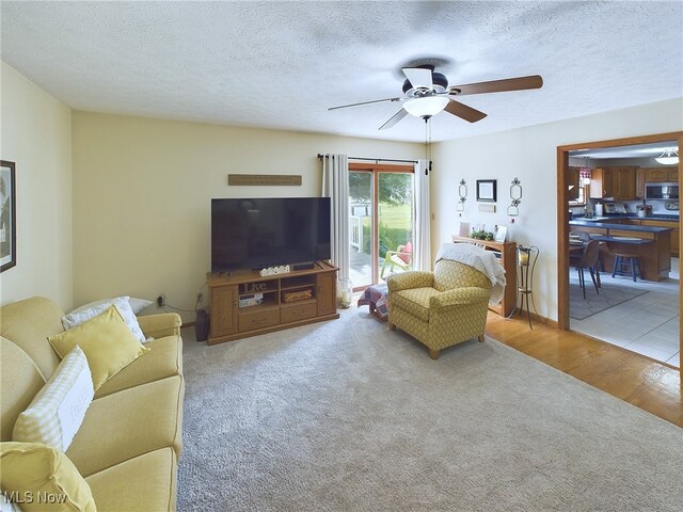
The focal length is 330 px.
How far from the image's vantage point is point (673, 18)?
1.67 metres

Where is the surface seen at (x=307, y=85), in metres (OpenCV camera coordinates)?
(-0.27, -1.34, 2.63)

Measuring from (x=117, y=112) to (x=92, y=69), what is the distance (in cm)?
119

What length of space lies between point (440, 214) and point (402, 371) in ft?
10.8

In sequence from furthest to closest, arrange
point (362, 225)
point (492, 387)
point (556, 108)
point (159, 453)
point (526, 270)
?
1. point (362, 225)
2. point (526, 270)
3. point (556, 108)
4. point (492, 387)
5. point (159, 453)

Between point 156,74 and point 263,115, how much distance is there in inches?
49.5

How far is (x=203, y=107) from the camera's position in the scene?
125 inches

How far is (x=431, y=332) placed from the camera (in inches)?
125

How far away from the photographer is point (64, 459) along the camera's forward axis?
112cm

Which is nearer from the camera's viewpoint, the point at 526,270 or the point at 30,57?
the point at 30,57

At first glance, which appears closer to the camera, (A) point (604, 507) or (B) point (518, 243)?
(A) point (604, 507)

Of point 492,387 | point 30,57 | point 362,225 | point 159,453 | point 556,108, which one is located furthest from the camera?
point 362,225

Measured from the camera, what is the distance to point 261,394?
8.68 ft

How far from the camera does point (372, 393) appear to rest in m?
2.64

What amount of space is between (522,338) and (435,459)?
2.23 metres

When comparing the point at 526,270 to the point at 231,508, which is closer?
the point at 231,508

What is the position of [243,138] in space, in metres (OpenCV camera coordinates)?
(-1.20, -1.45, 4.08)

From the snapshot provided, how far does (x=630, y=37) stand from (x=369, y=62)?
146 cm

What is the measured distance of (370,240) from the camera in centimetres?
538

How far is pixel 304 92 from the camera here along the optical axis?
279 cm

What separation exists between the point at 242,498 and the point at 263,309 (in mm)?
2214

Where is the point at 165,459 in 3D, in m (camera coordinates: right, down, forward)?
(-0.74, 0.86, 1.41)

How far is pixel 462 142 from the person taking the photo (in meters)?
5.00
